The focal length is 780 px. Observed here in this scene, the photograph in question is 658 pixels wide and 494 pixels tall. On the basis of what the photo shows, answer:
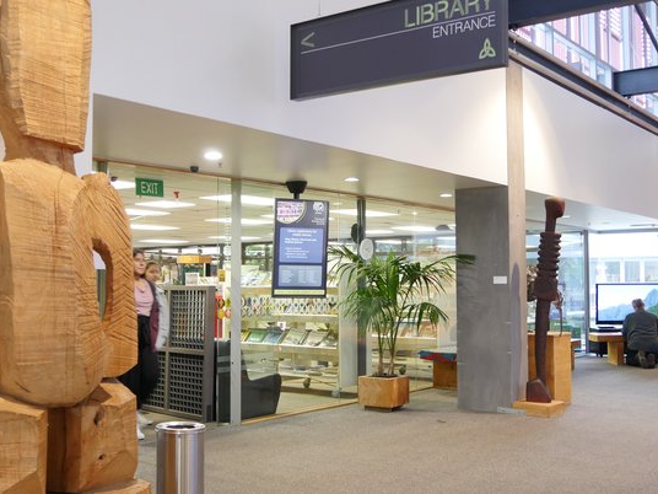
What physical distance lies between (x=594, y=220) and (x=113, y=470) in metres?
10.7

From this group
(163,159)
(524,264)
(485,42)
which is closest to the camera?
(485,42)

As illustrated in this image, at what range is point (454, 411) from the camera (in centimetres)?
752

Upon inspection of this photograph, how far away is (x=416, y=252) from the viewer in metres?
8.98

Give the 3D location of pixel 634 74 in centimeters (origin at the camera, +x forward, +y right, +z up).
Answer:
(1088, 419, 237)

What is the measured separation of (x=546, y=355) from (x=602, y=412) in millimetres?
714

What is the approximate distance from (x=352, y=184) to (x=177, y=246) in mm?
1760

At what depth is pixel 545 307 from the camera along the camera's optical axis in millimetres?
7402

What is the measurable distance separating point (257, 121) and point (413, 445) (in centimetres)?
268

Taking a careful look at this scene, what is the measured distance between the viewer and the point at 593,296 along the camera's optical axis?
14.1 meters

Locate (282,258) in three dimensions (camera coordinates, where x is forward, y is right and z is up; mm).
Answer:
(6965, -410, -104)

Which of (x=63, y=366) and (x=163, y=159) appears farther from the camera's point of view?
(x=163, y=159)

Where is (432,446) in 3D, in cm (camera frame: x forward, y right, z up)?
(580, 76, -147)

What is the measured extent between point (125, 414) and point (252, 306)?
4436 millimetres

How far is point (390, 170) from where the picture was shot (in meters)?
6.60

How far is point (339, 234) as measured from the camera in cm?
804

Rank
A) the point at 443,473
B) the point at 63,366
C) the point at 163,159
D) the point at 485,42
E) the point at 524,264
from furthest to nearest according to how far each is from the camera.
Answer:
the point at 524,264
the point at 163,159
the point at 443,473
the point at 485,42
the point at 63,366

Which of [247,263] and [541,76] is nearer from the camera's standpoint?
[247,263]

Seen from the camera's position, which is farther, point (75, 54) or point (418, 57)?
point (418, 57)

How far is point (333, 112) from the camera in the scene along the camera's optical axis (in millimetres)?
5487

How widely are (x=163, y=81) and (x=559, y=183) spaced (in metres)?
5.58

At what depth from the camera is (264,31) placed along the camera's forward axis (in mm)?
4894

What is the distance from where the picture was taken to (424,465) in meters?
5.19
